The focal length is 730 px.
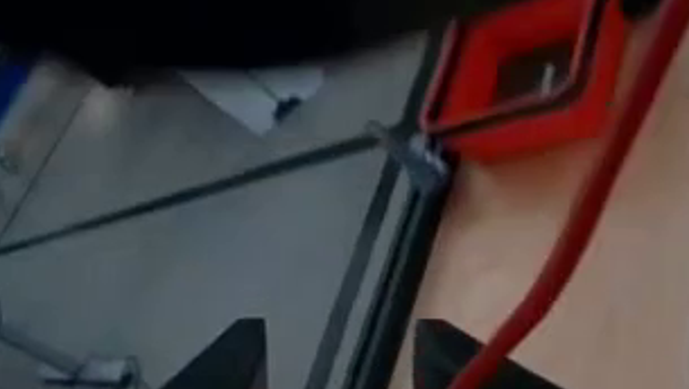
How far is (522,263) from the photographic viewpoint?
1.413 ft

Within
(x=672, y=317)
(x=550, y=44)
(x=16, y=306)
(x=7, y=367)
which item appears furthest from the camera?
(x=16, y=306)

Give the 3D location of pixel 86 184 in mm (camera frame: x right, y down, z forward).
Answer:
(-1426, -56, 3944)

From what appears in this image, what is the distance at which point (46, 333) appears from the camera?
312.1cm

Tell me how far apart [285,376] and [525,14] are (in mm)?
1467

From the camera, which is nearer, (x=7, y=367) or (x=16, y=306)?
(x=7, y=367)

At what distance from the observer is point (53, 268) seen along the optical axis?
11.640ft

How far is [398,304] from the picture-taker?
1.528 ft

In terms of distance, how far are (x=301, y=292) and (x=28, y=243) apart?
2733 mm

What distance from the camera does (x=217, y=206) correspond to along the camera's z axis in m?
2.659

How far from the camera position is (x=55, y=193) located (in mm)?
4306

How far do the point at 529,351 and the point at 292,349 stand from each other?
1540 millimetres

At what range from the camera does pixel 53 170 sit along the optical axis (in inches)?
182.18

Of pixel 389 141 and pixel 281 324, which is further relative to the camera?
pixel 281 324

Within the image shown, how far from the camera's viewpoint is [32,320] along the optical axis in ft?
10.987

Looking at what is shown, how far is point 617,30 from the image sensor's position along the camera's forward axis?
18.17 inches

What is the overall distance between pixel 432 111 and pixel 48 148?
4.864m

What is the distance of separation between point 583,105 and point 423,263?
0.140 m

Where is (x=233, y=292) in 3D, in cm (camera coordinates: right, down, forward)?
(-34.5, 30.4, 223.4)

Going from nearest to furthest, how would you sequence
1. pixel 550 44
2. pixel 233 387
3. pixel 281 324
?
1. pixel 233 387
2. pixel 550 44
3. pixel 281 324

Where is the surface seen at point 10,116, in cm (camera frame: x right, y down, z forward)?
(-227.1, -53.0, 480.7)

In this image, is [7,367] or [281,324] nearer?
[281,324]

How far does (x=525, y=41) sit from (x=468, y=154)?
8.9 centimetres
